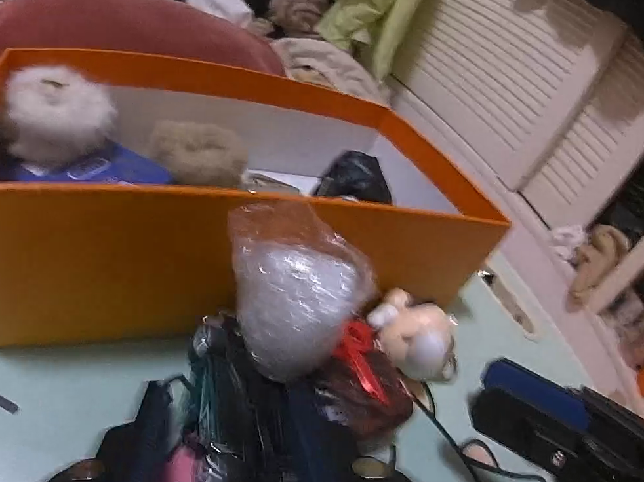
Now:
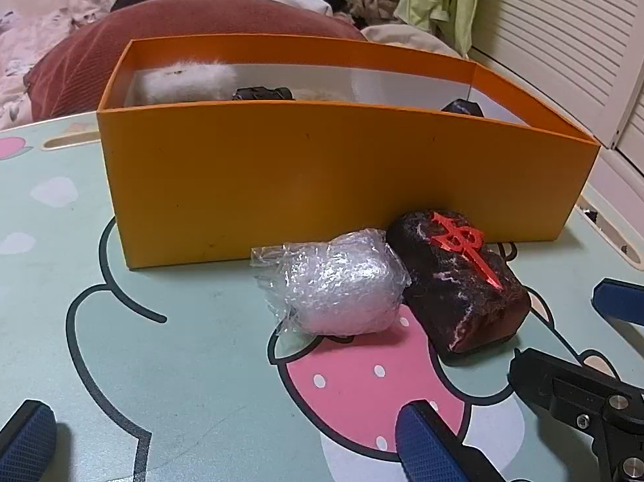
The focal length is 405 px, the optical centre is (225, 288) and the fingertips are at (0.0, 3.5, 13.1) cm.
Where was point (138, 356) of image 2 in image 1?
out of view
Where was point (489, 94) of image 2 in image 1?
[395, 142]
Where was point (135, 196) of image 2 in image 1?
out of view
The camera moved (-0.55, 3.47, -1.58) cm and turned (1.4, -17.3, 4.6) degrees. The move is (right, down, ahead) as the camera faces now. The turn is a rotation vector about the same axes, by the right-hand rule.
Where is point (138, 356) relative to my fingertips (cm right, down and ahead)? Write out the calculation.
Match in image 1: out of view, so can't triangulate
Depth ≈ 13.3 cm
Right of the camera ≈ -3.0 cm
Down from the camera ≈ 2.3 cm
Offset = (right, down, depth) − fingertips = (-3.0, 2.3, 13.3) − (0.0, 3.5, 13.1) = (-3.0, -1.2, 0.2) cm
Would the fingertips close on that exact spot? maybe
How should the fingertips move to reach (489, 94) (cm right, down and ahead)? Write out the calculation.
Match in image 1: (395, 142)
Lens distortion: too large to triangulate
Depth ≈ 21.0 cm
Right of the camera ≈ 18.1 cm
Down from the camera ≈ -13.3 cm
Offset = (right, down, depth) − fingertips = (18.1, -13.3, 21.0) − (0.0, 3.5, 13.1) = (18.1, -16.8, 7.9) cm
Would the fingertips close on that exact spot? no
